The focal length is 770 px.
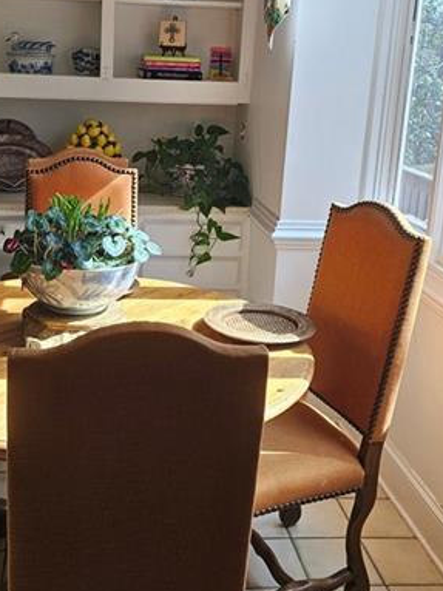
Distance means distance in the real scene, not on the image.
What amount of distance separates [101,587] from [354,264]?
1.17m

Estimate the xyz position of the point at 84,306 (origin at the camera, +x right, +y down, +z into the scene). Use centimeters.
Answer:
(-35, 3, 196)

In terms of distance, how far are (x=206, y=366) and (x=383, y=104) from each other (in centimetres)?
203

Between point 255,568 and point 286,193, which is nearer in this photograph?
point 255,568

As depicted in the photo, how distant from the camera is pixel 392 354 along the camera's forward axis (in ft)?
6.51

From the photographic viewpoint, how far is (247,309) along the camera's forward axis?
2.16 meters

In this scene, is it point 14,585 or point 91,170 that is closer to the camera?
point 14,585

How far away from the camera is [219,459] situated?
1.31 m

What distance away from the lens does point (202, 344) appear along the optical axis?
1208mm

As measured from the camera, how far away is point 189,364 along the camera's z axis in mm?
1212

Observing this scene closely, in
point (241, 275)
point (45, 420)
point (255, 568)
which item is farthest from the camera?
point (241, 275)

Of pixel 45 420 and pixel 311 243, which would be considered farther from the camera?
pixel 311 243

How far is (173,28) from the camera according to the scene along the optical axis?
3496mm

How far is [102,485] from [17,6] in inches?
112

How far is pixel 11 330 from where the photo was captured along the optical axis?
1.99 metres

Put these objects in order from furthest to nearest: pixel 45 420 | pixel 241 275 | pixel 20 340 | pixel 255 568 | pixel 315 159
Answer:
pixel 241 275, pixel 315 159, pixel 255 568, pixel 20 340, pixel 45 420

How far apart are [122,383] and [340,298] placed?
1.16 metres

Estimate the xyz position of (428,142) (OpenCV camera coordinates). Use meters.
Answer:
(0.71, -0.53, 2.68)

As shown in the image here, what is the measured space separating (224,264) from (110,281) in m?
1.67

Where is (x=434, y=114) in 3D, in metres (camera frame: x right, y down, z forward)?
(0.72, -0.61, 2.63)

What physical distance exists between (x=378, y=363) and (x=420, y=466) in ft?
2.49

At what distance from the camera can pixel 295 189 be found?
302 cm

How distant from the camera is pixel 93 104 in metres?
3.68
